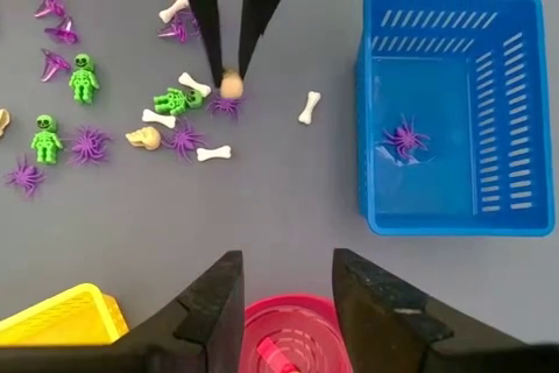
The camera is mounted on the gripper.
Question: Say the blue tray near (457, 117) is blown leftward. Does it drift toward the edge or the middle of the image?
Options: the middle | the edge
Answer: the middle

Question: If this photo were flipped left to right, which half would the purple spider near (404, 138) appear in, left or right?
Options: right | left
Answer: left

